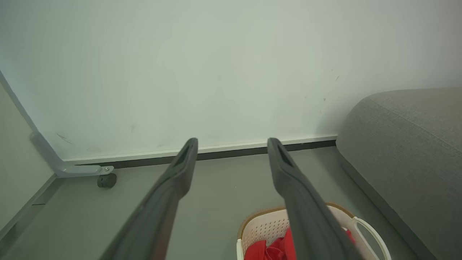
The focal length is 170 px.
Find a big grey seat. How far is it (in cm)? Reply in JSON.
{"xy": [408, 144], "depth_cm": 42.2}
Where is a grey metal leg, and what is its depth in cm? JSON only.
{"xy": [72, 169], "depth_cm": 60.1}
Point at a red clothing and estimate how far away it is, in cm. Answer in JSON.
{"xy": [265, 250], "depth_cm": 44.4}
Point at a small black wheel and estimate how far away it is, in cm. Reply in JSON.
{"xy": [107, 180], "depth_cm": 61.4}
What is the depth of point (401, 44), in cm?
60.1
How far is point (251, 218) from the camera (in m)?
0.411
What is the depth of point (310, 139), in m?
0.781
